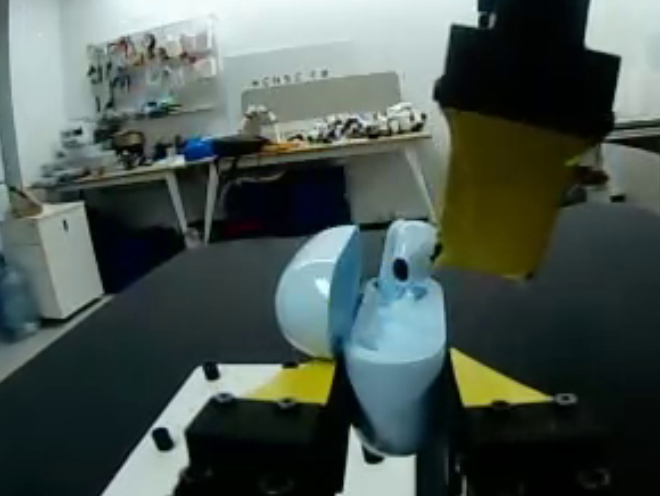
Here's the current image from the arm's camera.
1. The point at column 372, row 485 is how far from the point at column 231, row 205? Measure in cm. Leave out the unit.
277.9
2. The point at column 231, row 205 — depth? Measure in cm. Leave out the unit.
289.6
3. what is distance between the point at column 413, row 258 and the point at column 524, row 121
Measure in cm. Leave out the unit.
5.4
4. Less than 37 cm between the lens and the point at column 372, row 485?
Yep
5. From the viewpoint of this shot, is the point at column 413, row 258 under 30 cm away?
Yep
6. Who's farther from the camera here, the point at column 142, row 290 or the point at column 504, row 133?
point at column 142, row 290
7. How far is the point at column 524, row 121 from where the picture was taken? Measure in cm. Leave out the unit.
8.4
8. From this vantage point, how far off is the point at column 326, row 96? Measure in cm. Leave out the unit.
294.9
